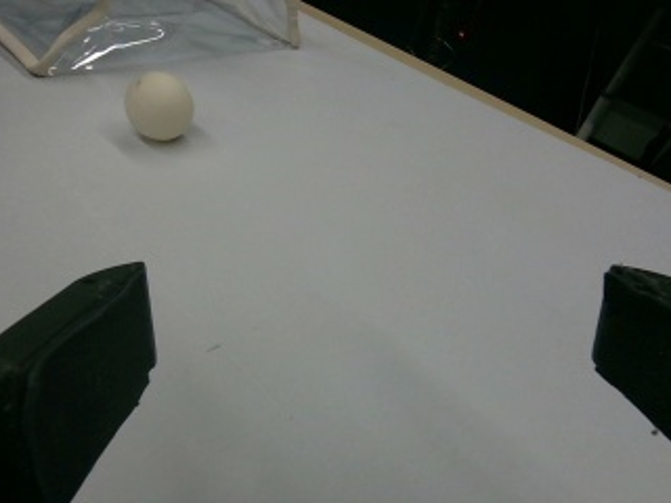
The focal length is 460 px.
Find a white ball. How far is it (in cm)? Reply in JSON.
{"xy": [158, 95], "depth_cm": 25.8}
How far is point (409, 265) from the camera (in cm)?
24.3
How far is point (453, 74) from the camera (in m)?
1.911
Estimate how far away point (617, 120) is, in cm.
143.1
